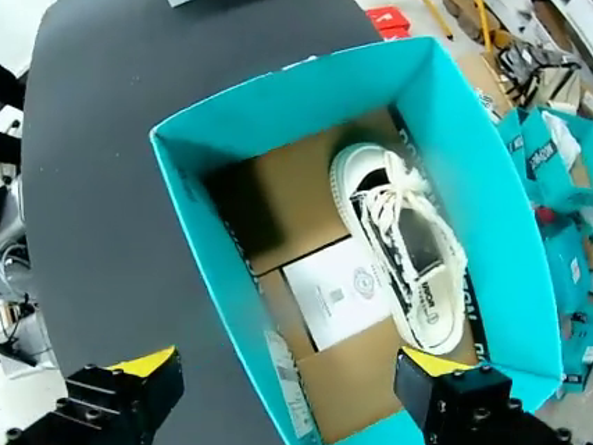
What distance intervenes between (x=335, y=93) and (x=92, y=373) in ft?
1.000

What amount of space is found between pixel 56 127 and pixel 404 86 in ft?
1.811

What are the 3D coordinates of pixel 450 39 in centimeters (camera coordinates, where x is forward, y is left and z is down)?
(132.4, -91.4, -112.2)

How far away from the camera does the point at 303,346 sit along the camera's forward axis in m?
0.333

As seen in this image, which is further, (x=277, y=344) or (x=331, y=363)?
(x=331, y=363)

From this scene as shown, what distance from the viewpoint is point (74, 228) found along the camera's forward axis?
343mm

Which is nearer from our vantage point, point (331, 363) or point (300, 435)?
point (300, 435)

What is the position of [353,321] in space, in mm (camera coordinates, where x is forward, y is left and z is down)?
(339, -70, 121)

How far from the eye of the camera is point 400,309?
30.8 centimetres

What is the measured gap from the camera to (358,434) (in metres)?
0.307

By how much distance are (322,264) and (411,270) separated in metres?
0.127

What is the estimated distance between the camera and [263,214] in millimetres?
353

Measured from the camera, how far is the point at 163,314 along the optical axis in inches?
13.11

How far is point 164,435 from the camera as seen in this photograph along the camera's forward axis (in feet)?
1.003

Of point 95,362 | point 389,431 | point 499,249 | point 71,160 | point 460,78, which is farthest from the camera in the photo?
point 71,160

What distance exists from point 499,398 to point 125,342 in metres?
0.411

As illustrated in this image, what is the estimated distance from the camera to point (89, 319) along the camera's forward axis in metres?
0.326

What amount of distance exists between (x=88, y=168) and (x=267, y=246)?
0.302 m

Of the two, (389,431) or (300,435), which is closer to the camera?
(300,435)

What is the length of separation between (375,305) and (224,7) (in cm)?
54.4

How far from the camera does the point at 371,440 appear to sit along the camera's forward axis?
0.286 metres

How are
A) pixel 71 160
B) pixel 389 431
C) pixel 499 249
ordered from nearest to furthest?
pixel 499 249
pixel 389 431
pixel 71 160

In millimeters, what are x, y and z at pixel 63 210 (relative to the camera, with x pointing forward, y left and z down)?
(346, 358, -29)
